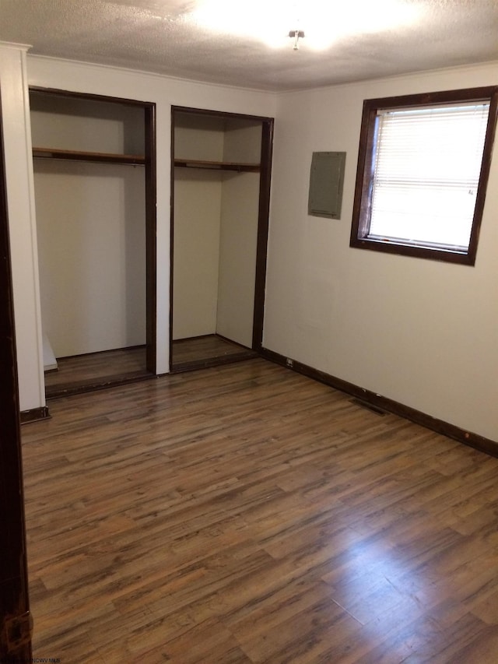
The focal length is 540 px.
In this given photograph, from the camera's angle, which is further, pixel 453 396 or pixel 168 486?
pixel 453 396

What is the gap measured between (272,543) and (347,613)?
0.52 m

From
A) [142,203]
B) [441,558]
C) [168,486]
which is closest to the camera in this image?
[441,558]

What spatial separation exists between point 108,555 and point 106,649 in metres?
0.55

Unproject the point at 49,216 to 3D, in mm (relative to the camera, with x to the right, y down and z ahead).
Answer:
(-1778, -1026, 4785)

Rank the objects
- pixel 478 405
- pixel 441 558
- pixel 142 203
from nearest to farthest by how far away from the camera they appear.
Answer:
pixel 441 558 < pixel 478 405 < pixel 142 203

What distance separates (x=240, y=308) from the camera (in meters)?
5.72

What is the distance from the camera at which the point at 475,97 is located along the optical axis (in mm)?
3441

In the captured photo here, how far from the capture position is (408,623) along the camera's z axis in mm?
2205

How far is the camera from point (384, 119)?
161 inches

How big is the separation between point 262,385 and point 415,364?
4.40 feet

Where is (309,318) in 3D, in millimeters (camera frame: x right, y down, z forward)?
(552, -121, 4914)

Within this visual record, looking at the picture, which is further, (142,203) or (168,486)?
(142,203)

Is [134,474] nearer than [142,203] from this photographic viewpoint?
Yes

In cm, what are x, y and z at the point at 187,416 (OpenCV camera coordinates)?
(-47, 64, 407)

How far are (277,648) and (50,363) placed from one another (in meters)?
3.43

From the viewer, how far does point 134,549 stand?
101 inches

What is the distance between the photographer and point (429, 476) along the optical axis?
3.35 meters

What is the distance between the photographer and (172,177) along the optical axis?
177 inches

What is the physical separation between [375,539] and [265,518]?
572mm

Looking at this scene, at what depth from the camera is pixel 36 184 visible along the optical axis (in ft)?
15.3

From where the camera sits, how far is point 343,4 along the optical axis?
2373 mm

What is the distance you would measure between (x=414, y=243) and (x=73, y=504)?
9.54 ft
